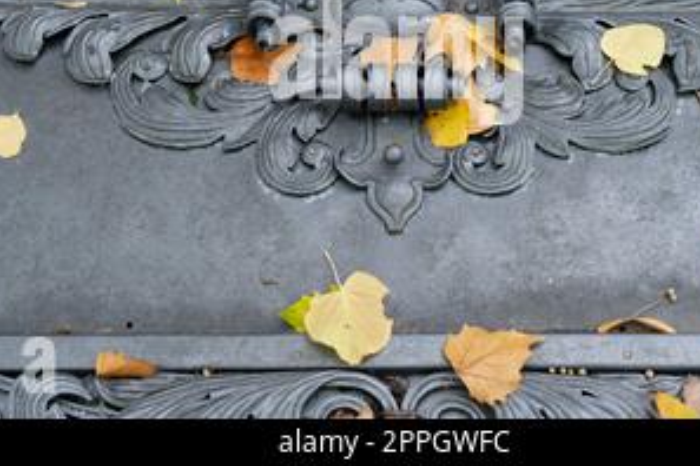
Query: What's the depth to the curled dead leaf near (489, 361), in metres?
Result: About 1.44 meters.
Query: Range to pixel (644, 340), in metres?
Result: About 1.45 meters.
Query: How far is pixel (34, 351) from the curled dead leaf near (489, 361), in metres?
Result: About 0.33 meters.
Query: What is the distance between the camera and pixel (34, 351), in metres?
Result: About 1.44 meters.
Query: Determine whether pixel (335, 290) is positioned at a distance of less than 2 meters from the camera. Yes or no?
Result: Yes.
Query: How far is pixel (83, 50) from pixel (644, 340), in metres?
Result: About 0.49 meters.
